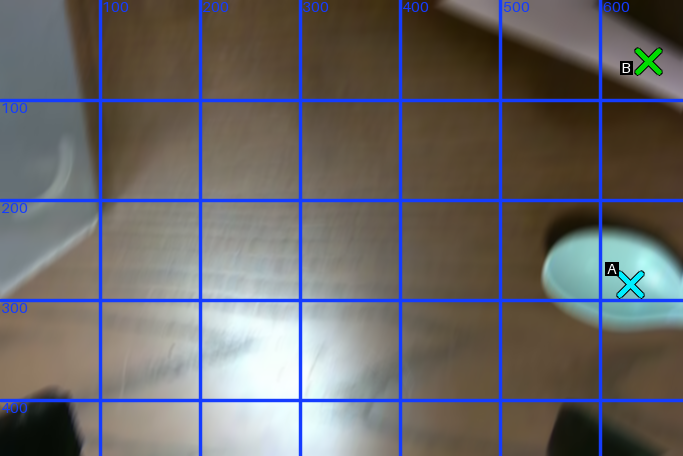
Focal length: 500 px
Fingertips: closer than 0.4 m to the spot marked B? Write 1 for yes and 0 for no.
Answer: 1
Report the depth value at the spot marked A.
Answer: approx. 0.177 m
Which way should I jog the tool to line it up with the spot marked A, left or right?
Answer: right
